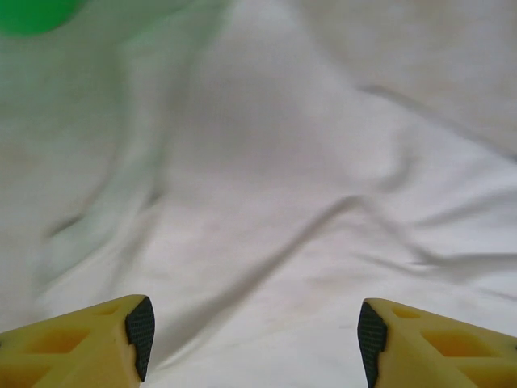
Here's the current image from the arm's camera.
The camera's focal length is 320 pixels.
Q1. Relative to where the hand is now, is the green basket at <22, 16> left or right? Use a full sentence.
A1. To bring the tool in line with the green basket at <22, 16>, nudge it left.

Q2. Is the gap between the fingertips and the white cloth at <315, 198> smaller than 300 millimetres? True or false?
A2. true

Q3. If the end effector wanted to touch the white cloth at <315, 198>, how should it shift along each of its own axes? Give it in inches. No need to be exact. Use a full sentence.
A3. Using the gripper's own axes, the move from the fingertips to the white cloth at <315, 198> is 2 inches to the right, 1 inch down and 5 inches forward.

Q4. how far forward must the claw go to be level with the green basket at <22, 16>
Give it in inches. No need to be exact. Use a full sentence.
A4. The fingertips would draw level with the green basket at <22, 16> after a forward move of 4 inches.

